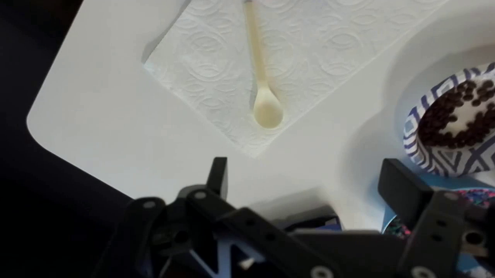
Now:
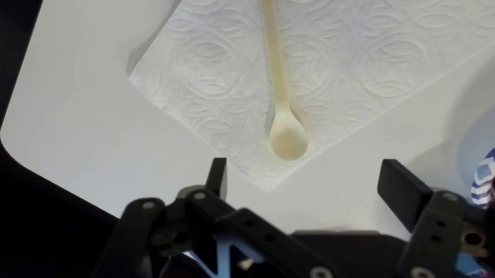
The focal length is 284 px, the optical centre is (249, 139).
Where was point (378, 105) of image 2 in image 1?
[332, 82]
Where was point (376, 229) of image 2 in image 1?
[340, 188]
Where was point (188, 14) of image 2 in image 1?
[192, 15]
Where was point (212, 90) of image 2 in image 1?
[209, 74]
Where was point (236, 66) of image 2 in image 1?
[227, 54]
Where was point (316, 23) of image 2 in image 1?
[284, 21]
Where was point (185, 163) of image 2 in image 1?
[185, 137]
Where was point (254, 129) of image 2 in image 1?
[241, 105]
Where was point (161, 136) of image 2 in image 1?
[167, 114]
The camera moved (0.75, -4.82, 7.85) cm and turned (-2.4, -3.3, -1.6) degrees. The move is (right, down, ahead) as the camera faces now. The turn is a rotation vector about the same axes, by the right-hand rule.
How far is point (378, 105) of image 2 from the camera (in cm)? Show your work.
In image 1: (332, 82)
Lens distortion: small
With the camera's turn undone = (332, 82) rotated by (2.4, 3.3, 1.6) degrees = (353, 71)
Disparity in y = 71 - 105 = -34 px
Pixels from centre = 71 - 139 = -68 px
Depth = (focal length × move down - pixels from centre × move ahead) / disparity = (284 × (-4.82) - (-68) × 7.85) / (-34) = (-1368.88 - (-533.8)) / (-34) = -835.08 / (-34) = 24.6 cm
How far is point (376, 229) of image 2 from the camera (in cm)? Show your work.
In image 1: (340, 188)
Lens distortion: small
With the camera's turn undone = (340, 188) rotated by (2.4, 3.3, 1.6) degrees = (356, 179)
Disparity in y = 179 - 229 = -50 px
Pixels from centre = 179 - 139 = 40 px
Depth = (focal length × move down - pixels from centre × move ahead) / disparity = (284 × (-4.82) - 40 × 7.85) / (-50) = (-1368.88 - 314) / (-50) = -1682.88 / (-50) = 33.7 cm
